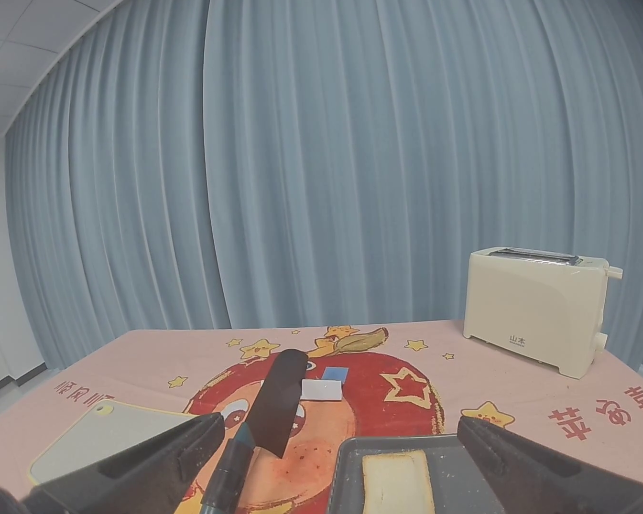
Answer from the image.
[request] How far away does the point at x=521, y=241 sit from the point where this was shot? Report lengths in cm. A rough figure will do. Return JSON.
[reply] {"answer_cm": 84}
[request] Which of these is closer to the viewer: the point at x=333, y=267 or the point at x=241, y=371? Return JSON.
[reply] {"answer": "point at x=241, y=371"}
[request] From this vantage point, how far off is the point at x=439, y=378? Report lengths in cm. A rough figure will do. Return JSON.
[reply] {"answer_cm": 30}
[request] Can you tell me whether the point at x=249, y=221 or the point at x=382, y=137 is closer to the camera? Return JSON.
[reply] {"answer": "point at x=382, y=137"}
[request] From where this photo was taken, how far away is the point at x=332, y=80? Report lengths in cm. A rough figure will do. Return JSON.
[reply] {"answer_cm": 91}
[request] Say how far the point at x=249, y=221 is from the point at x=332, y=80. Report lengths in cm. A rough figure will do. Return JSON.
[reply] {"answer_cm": 68}
